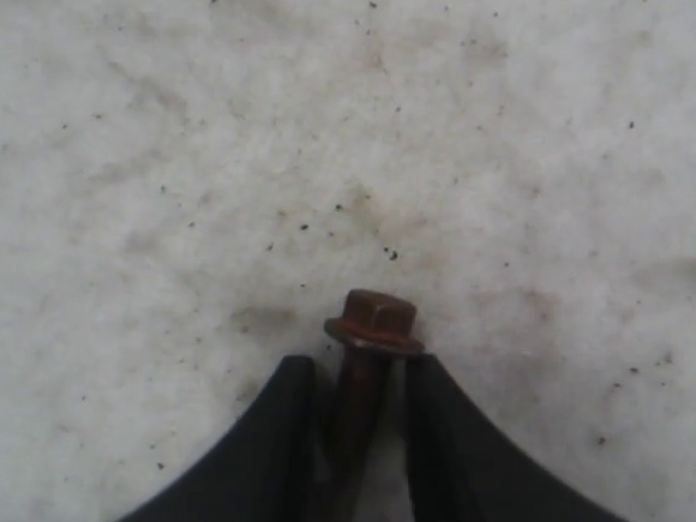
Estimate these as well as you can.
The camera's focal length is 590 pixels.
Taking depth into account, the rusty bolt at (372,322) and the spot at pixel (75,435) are 6.4 centimeters apart.
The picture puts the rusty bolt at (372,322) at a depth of 11.1 centimeters.
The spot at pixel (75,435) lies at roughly 12.2 centimeters from the camera.
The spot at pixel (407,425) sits 11.4 centimeters from the camera.
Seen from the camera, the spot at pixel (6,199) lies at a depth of 12.0 centimeters.
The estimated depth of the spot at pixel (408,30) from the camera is 12.4 centimeters.
